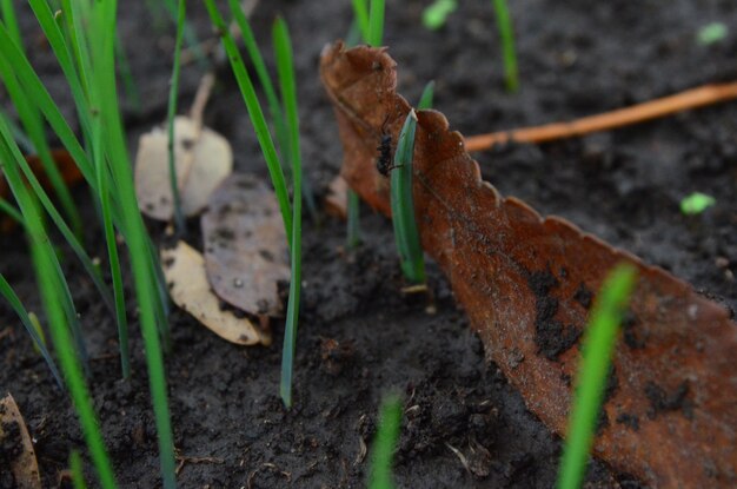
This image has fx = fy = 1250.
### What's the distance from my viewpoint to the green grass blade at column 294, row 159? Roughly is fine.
~147 millimetres

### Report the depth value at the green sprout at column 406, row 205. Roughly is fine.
~152 millimetres

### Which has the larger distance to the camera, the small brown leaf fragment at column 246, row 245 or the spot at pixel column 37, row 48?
the spot at pixel column 37, row 48

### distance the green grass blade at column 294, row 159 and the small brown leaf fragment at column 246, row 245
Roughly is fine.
~31 millimetres

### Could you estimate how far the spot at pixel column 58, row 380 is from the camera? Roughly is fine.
~155 millimetres

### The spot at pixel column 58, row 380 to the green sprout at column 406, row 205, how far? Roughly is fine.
~49 millimetres

